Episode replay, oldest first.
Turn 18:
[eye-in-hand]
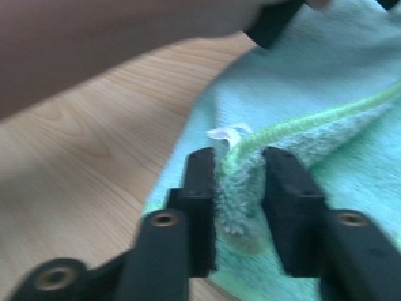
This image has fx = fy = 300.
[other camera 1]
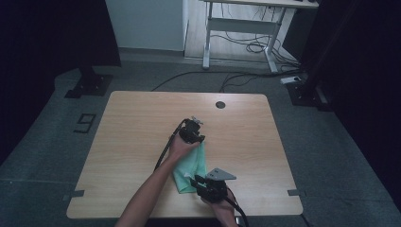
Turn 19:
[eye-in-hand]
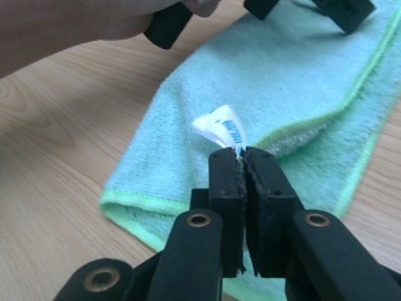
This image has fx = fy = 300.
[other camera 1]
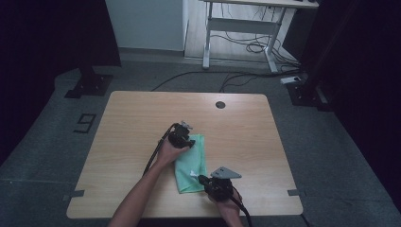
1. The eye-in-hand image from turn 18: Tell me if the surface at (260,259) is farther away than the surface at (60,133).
No.
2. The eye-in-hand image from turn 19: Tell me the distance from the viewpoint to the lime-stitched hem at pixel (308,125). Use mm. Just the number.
151
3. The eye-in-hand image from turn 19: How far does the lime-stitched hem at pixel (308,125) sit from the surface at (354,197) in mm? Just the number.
42
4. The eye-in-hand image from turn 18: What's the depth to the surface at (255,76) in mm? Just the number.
207
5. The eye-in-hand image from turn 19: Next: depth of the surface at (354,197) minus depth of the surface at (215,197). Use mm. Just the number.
63
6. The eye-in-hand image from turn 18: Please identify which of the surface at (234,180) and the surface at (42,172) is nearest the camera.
surface at (234,180)
